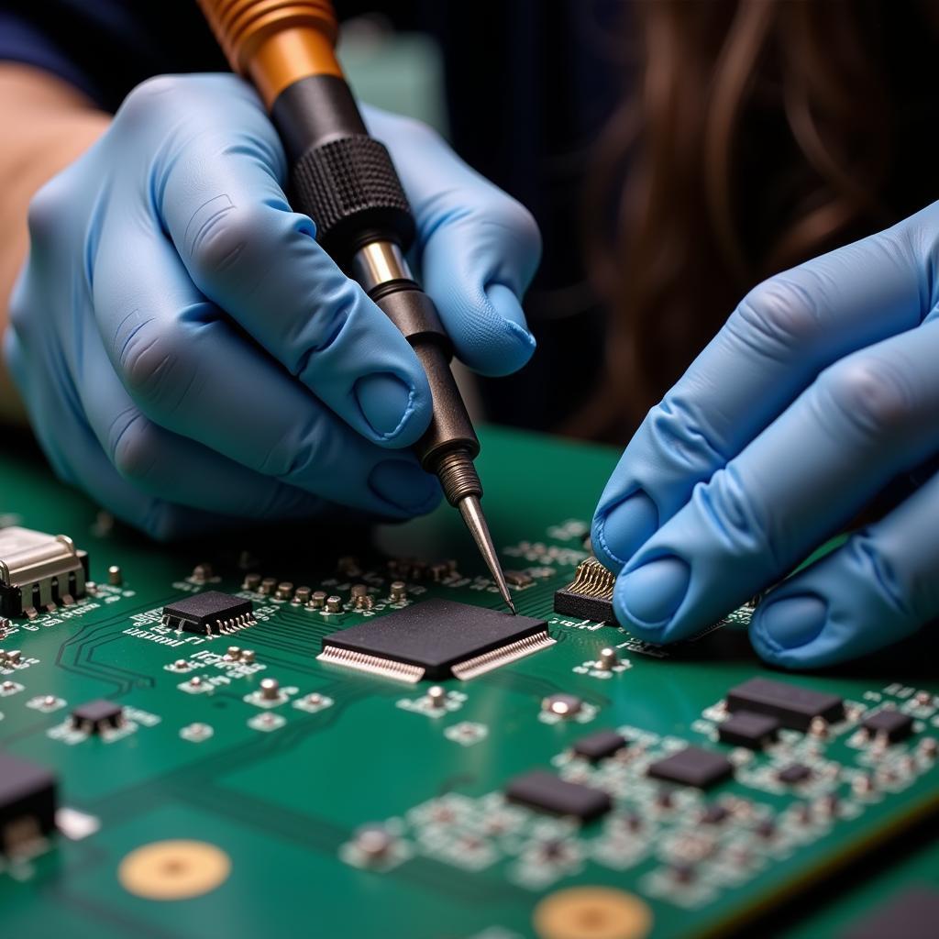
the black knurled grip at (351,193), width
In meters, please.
0.016 meters.
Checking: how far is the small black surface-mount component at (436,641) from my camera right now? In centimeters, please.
23.9 centimeters.
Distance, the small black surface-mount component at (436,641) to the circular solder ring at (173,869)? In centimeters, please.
5.6 centimeters.
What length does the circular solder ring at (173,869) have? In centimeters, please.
1.2 centimeters.
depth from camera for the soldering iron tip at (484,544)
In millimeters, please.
260 millimeters.
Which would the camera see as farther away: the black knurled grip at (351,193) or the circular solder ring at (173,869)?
The black knurled grip.
